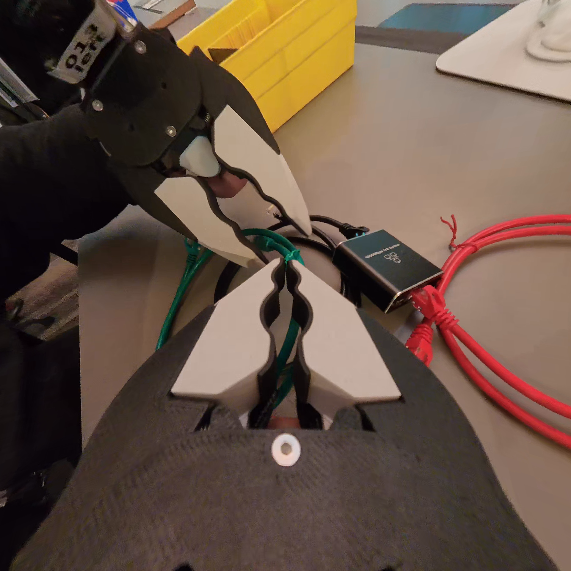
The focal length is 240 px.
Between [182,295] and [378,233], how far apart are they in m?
0.202

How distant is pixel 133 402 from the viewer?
62 millimetres

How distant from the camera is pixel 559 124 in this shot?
0.698 feet

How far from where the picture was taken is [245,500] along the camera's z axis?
0.043 m

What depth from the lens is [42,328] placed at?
1.503 metres

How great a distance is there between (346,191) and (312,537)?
10.44 inches

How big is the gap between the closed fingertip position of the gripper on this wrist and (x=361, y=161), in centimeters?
19.1

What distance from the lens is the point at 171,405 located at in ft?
0.201

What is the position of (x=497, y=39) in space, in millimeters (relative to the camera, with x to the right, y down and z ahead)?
(256, -298, 290)

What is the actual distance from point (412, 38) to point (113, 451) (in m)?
0.561

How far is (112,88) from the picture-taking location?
0.450 ft

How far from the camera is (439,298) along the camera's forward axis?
0.151 metres

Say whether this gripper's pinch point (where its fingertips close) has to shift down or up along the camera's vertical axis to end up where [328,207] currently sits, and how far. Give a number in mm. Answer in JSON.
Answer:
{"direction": "up", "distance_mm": 68}

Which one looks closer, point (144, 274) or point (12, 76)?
point (144, 274)

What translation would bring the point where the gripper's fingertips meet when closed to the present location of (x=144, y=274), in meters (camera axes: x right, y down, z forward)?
(-0.174, 0.001, 0.142)

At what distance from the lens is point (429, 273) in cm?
16.1

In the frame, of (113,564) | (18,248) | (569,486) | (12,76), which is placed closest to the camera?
(113,564)

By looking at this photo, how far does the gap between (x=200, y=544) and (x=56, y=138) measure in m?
0.329

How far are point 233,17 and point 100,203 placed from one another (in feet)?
1.307

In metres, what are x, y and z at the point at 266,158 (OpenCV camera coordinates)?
(-0.012, -0.080, 0.152)

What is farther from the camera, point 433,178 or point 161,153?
point 433,178

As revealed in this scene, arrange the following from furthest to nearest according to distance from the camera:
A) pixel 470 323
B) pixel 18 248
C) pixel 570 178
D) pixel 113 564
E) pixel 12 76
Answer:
1. pixel 12 76
2. pixel 18 248
3. pixel 570 178
4. pixel 470 323
5. pixel 113 564

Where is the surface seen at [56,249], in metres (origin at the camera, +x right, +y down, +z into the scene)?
(-0.468, -0.073, 0.491)

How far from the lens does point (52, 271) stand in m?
1.819

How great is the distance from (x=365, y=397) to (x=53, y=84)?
233.1 centimetres

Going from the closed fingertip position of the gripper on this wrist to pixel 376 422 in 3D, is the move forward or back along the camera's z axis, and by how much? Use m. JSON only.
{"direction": "back", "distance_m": 0.094}
